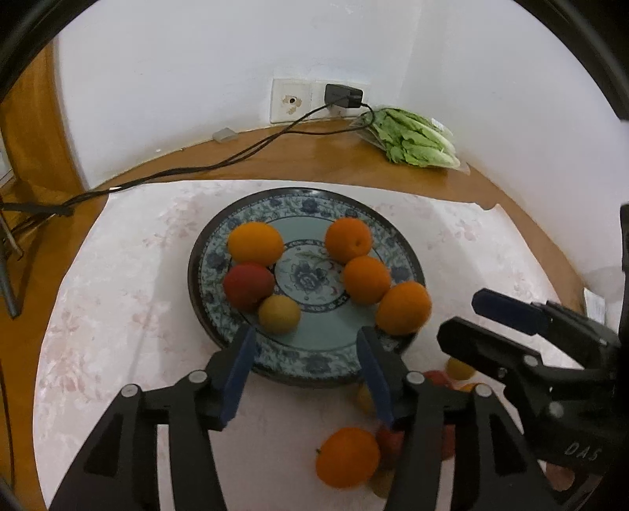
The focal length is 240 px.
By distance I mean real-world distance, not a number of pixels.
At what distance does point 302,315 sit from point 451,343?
0.096 metres

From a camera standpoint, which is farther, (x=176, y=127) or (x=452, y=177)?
(x=452, y=177)

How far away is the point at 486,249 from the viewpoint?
0.242 metres

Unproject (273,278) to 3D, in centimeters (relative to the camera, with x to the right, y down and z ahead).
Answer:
(-2.0, 0.6, 14.8)

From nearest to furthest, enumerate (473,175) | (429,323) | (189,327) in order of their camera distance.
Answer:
(189,327), (429,323), (473,175)

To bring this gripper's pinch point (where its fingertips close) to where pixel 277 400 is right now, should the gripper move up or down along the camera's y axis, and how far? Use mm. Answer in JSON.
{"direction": "down", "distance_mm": 42}

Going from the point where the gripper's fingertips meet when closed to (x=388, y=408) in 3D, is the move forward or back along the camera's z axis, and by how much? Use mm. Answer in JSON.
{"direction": "back", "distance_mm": 64}

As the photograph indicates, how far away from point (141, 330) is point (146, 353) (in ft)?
0.058

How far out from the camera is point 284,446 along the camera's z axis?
0.109 m

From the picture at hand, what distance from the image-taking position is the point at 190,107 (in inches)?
10.62

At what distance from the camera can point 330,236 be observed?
0.569 ft

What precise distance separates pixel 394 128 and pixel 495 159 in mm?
314

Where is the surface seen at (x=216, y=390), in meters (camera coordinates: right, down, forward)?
(-0.030, 0.041, 0.070)

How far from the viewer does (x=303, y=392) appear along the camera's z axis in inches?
5.18

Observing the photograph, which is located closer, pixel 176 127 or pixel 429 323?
pixel 429 323

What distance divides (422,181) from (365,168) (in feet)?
0.322

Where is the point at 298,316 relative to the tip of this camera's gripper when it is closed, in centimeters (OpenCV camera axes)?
(-0.4, -0.7, 1.2)

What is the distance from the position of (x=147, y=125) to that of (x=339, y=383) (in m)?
0.382

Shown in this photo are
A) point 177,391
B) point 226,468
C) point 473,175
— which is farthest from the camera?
point 473,175

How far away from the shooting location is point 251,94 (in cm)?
31.5

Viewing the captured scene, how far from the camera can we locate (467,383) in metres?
0.142

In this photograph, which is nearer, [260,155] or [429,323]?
[429,323]

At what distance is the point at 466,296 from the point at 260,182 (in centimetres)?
24.9

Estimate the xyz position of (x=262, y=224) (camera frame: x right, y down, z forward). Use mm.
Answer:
(-29, -31, 165)

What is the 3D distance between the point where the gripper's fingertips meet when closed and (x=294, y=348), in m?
0.020

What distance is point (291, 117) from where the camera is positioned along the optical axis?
1.280 ft

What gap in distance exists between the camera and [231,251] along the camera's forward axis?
0.158 metres
